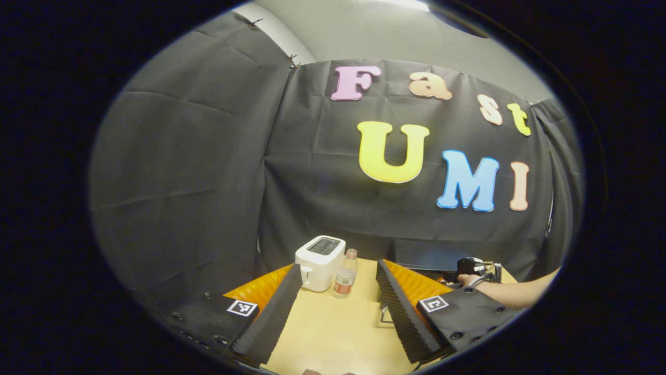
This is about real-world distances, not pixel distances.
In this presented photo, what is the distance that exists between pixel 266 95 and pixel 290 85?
23.9 centimetres

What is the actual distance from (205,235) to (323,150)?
2.419 feet

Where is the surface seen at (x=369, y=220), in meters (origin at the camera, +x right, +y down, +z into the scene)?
(0.178, 0.165, 0.805)

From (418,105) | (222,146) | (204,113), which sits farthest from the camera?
(418,105)

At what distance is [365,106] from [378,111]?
79 mm

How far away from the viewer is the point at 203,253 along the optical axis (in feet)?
1.659

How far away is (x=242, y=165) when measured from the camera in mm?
699

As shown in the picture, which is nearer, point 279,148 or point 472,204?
point 472,204

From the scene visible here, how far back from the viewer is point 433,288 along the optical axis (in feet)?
0.260

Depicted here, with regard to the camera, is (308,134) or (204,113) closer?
(204,113)

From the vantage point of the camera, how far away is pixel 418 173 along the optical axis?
71.5cm

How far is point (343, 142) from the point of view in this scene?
820 mm

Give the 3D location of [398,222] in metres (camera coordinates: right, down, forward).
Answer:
(0.319, 0.172, 0.765)

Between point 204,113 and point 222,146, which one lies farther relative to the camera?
point 222,146

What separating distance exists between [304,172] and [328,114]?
1.302 feet

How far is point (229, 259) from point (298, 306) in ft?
1.472

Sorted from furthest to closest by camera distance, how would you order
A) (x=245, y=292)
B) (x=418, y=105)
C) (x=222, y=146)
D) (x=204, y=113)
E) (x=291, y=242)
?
(x=291, y=242), (x=418, y=105), (x=222, y=146), (x=204, y=113), (x=245, y=292)

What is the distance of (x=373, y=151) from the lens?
779 mm

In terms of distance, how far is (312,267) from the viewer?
499 millimetres

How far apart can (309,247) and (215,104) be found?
2.527 feet

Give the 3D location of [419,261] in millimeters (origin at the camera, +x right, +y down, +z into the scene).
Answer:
(280, 259, 450)

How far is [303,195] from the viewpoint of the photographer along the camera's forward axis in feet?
2.904

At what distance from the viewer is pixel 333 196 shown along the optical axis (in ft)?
2.770
